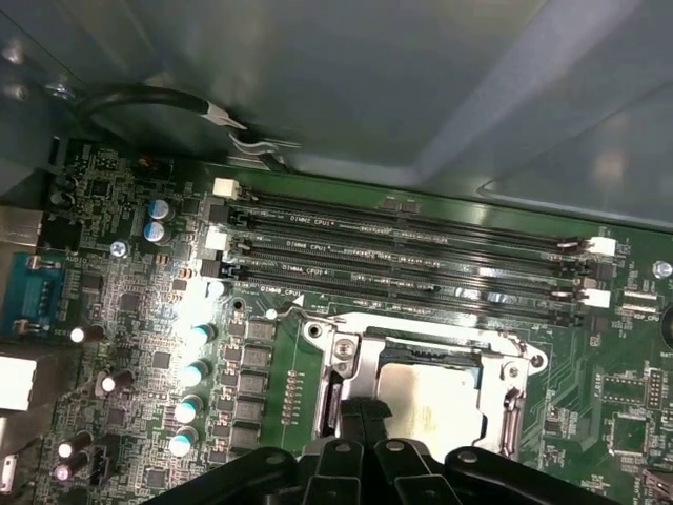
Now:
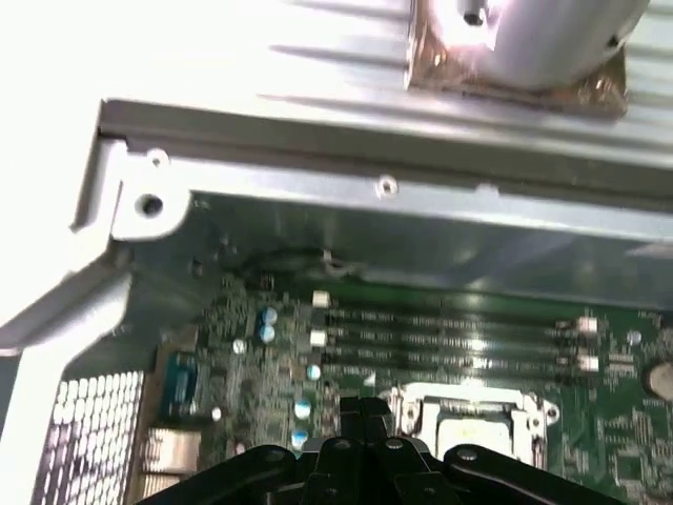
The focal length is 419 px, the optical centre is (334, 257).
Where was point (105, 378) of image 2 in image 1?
out of view
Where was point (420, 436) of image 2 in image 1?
[354, 378]
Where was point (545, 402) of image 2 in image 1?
[529, 346]
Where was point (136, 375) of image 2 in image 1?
out of view
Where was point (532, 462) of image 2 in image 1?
[503, 422]
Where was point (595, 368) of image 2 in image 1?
[604, 306]
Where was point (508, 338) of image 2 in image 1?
[489, 259]
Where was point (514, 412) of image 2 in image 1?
[486, 357]
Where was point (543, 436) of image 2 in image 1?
[521, 389]
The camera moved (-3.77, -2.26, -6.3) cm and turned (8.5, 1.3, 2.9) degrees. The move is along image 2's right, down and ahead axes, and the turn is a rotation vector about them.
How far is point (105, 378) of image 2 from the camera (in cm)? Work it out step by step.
Match in image 1: out of view, so can't triangulate
Depth ≈ 15.0 cm
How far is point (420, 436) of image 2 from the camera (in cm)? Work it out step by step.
Match in image 1: (354, 378)
Lens distortion: small
Without the rotation = (354, 378) rotated by (-8.5, -1.3, -2.9) degrees = (353, 448)
Parallax in x = 353 − 420 = -67 px
Pixels from centre = 353 − 334 = 19 px
Depth = (focal length × move right − pixels from centre × move ahead) / parallax = (419 × (-3.77) − 19 × (-6.3)) / (-67) = (-1579.63 − (-119.7)) / (-67) = -1459.93 / (-67) = 21.8 cm
